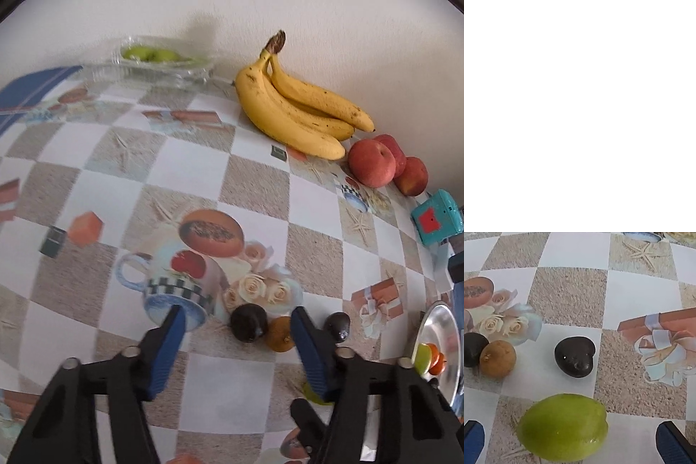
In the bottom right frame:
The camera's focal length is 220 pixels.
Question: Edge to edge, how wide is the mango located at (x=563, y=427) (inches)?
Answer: approximately 2.0 inches

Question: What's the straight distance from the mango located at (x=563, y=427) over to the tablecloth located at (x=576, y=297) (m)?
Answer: approximately 0.110 meters

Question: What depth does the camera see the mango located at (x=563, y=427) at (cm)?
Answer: approximately 10.5 centimeters

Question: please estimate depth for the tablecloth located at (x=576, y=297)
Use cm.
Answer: approximately 17.2 centimeters

